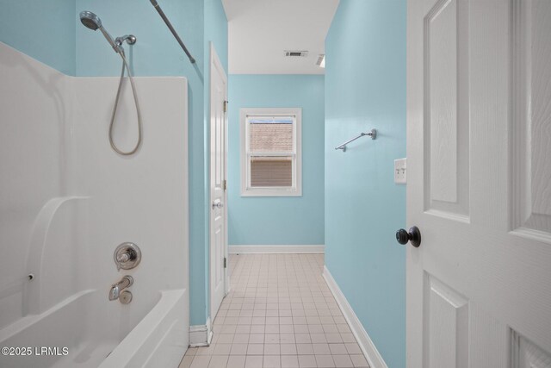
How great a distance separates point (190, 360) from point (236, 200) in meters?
2.41

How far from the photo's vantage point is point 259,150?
3857mm

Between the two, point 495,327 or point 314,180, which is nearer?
point 495,327

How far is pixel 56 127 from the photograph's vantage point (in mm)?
1412

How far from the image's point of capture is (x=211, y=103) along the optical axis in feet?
6.03

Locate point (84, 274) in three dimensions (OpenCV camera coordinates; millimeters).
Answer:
(-1117, 530, 1525)

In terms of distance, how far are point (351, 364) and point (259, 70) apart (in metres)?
3.46

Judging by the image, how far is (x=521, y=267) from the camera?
47 centimetres

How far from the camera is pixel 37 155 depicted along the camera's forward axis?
130cm

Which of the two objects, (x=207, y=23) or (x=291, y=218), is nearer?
(x=207, y=23)

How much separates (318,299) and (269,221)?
164 cm

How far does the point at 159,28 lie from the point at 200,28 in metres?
0.24

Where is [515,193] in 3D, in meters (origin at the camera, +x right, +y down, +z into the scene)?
(0.45, 0.02, 0.49)

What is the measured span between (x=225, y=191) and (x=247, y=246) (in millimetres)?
1651

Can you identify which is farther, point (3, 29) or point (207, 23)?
point (207, 23)

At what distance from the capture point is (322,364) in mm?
1526

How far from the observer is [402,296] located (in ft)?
3.81

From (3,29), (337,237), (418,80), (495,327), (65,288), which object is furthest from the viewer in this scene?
(337,237)

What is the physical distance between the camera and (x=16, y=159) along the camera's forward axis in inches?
46.8

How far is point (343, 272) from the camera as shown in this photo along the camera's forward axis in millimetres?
2115

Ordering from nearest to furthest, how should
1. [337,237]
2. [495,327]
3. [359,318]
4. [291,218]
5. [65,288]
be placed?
[495,327] < [65,288] < [359,318] < [337,237] < [291,218]

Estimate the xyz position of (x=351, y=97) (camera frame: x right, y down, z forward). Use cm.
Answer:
(55, -62, 188)

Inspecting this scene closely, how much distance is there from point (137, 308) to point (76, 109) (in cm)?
121
